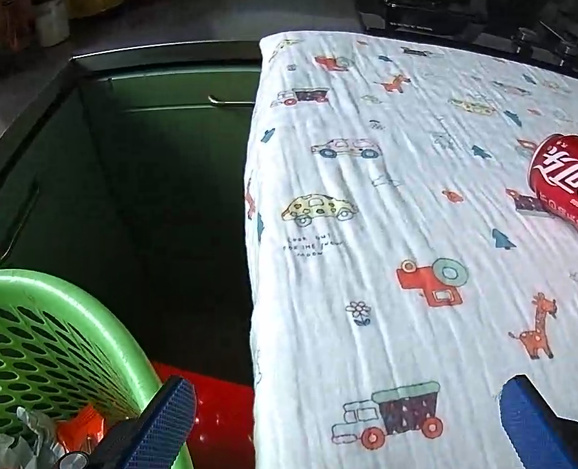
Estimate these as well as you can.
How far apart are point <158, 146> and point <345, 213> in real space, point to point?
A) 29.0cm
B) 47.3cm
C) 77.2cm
B
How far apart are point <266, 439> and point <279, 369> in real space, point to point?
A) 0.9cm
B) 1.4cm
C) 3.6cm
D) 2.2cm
C
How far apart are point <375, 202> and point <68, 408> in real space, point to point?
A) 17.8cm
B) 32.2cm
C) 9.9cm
B
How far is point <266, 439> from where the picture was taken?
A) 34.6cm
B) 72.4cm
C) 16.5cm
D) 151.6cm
C
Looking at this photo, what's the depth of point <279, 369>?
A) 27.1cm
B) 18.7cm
B
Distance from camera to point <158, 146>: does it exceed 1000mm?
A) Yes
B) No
B
